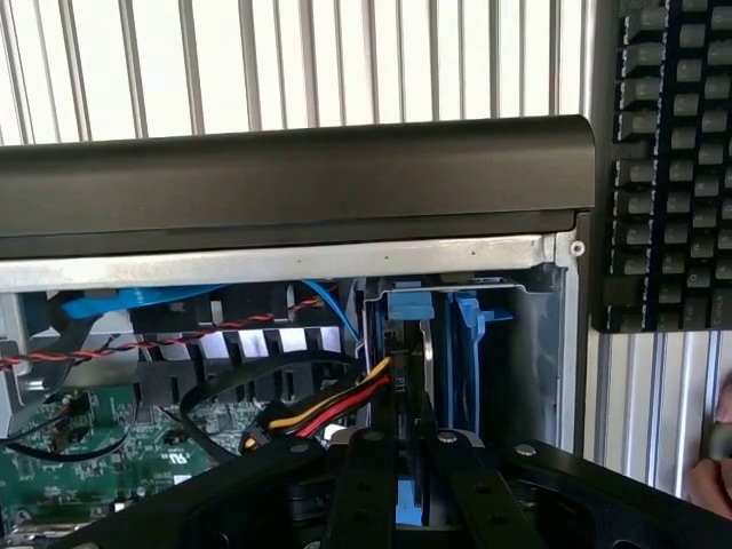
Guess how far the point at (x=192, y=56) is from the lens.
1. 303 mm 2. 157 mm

1

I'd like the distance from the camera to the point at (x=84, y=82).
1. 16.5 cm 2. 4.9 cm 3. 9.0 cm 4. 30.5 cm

4

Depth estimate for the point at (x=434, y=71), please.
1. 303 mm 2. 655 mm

1

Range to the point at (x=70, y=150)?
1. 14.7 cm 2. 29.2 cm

1

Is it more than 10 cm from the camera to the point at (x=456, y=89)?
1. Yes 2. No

1

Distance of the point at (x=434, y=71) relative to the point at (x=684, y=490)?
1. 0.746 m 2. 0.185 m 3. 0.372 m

3

